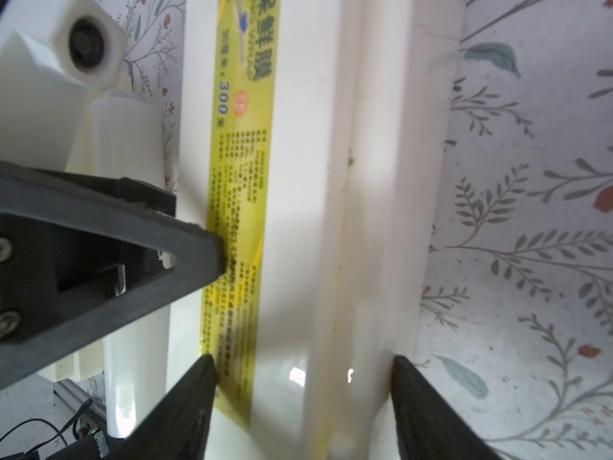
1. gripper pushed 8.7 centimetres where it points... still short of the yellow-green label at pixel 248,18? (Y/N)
N
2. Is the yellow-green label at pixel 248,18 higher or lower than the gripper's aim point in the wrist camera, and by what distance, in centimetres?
It's 10.8 centimetres up.
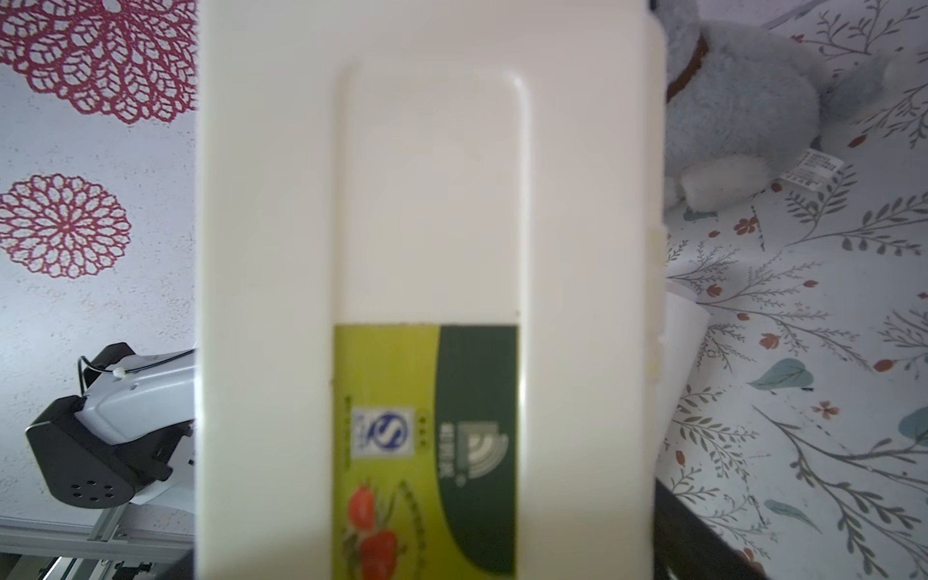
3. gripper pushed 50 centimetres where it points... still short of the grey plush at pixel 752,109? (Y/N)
N
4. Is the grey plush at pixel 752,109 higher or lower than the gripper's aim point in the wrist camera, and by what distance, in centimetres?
It's 8.9 centimetres up.
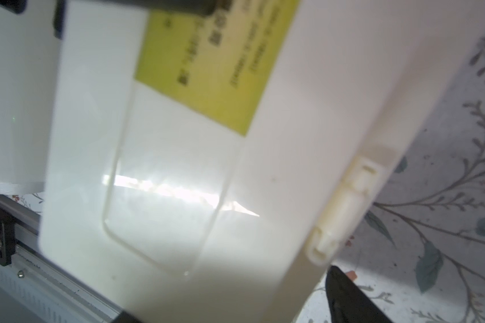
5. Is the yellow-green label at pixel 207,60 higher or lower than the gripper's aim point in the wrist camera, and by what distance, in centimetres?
It's 8.9 centimetres up.
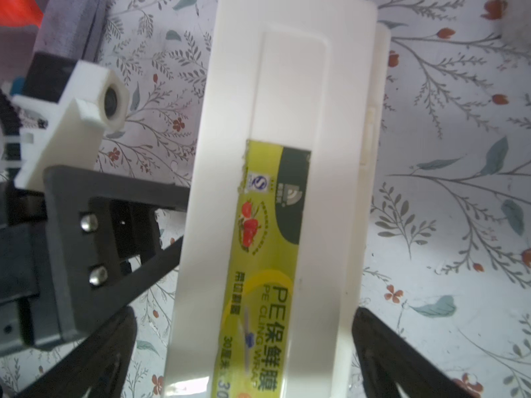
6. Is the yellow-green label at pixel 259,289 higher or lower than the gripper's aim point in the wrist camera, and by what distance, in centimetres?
It's 1.3 centimetres up.
